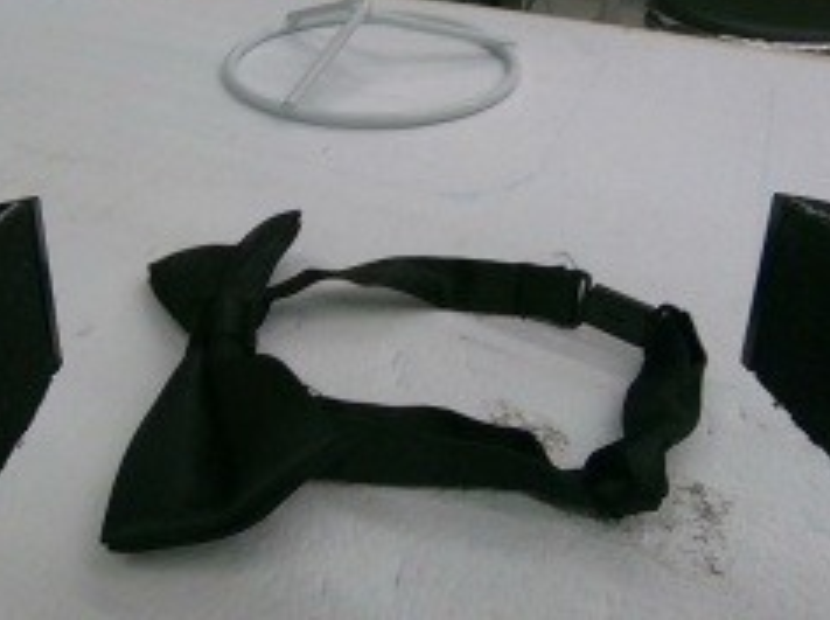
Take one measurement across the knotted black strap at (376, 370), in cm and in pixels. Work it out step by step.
True size ≈ 12.2 cm
Edge pixels: (165, 386), (703, 347)
Size in pixels = √((703 - 165)² + (386 - 347)²) = 539 px
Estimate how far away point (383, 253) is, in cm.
22.8
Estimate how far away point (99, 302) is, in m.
0.211
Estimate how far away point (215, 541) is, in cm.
14.8
